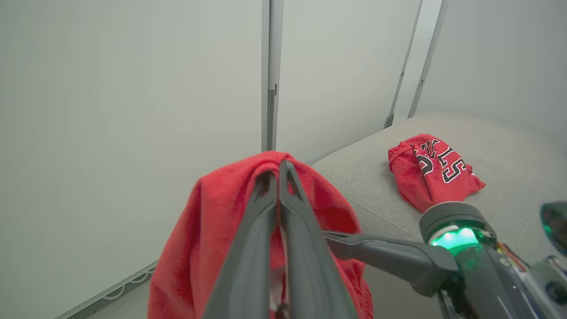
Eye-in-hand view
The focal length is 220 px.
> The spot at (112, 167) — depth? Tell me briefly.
The spot at (112, 167) lies at roughly 43.9 cm from the camera.
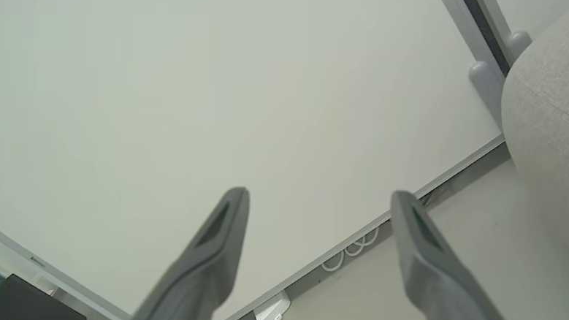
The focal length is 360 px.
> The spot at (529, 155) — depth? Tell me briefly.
The spot at (529, 155) lies at roughly 34.1 cm from the camera.
